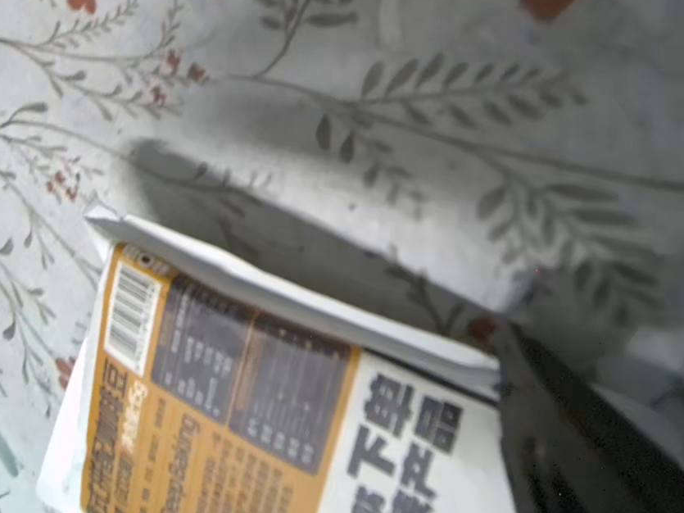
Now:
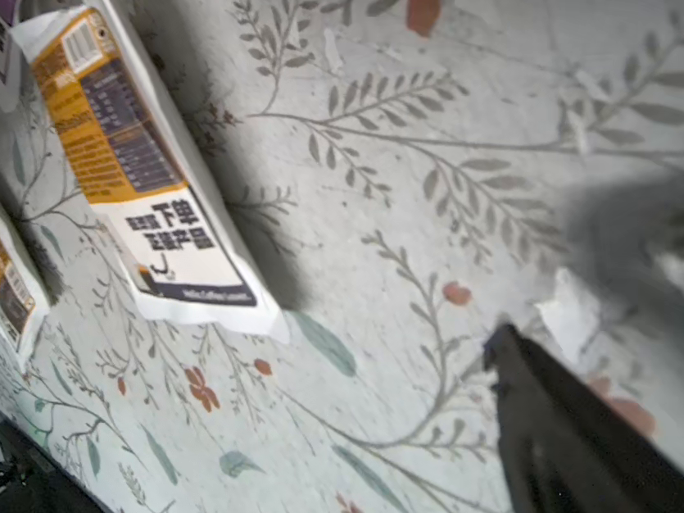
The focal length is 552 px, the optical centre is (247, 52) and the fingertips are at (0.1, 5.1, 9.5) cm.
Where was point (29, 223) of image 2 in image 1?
out of view
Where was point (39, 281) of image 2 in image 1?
out of view
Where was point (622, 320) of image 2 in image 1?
out of view
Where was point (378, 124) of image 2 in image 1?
[435, 119]
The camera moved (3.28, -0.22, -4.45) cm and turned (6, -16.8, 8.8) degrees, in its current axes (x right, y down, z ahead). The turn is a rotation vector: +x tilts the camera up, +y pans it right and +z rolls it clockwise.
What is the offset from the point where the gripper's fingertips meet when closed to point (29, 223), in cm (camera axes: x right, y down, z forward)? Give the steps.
Match in image 1: out of view, so can't triangulate
Estimated depth ≈ 31.4 cm
Right of the camera ≈ -12.4 cm
Down from the camera ≈ 9.1 cm
Offset = (right, down, depth) - fingertips = (-12.4, 9.1, 31.4) - (0.1, 5.1, 9.5) = (-12.5, 4.0, 21.9) cm
Between the fingers? no
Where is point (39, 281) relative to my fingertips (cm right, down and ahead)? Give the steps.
Match in image 1: out of view, so can't triangulate
Estimated depth ≈ 29.9 cm
Right of the camera ≈ -11.2 cm
Down from the camera ≈ 11.6 cm
Offset = (right, down, depth) - fingertips = (-11.2, 11.6, 29.9) - (0.1, 5.1, 9.5) = (-11.3, 6.5, 20.4) cm
Between the fingers? no
